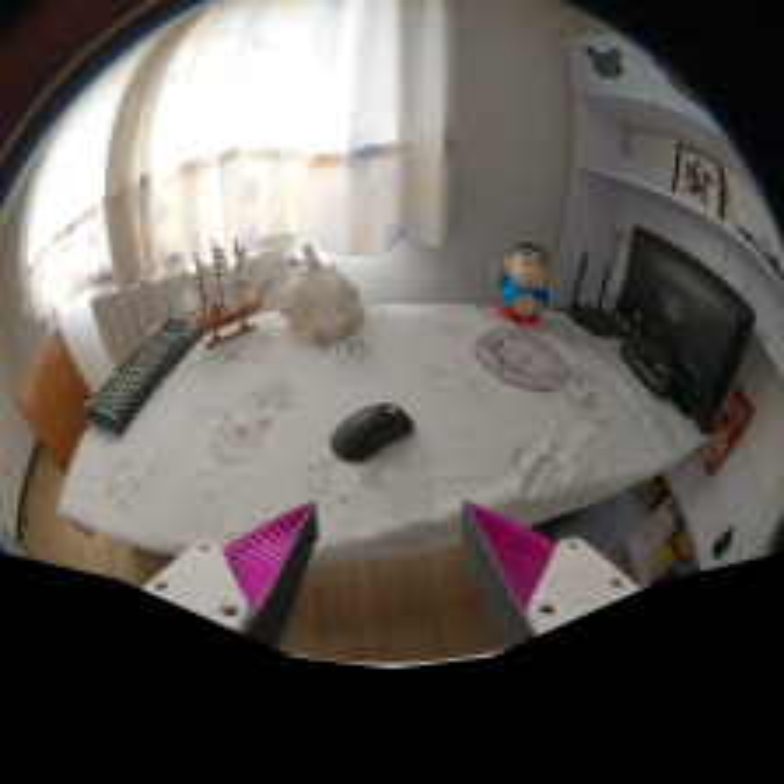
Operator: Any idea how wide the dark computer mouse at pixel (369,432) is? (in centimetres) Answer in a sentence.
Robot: Side to side, the width of the dark computer mouse at pixel (369,432) is about 6.4 centimetres.
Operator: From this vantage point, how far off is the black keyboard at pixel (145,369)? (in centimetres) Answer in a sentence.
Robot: Measured from the camera, the black keyboard at pixel (145,369) is 46.5 centimetres away.
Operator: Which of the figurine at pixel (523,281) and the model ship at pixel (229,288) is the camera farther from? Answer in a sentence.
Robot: From the camera's viewpoint, the farther of the figurine at pixel (523,281) and the model ship at pixel (229,288) is the figurine.
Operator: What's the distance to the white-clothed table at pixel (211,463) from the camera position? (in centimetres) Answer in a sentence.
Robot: The z-distance from the camera to the white-clothed table at pixel (211,463) is 37.2 centimetres.
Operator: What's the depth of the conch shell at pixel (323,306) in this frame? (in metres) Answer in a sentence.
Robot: The conch shell at pixel (323,306) is at a depth of 0.592 metres.
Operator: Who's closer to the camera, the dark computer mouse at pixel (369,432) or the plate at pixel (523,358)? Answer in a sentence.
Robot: Checking the dark computer mouse at pixel (369,432) against the plate at pixel (523,358), the one with less depth is the dark computer mouse.
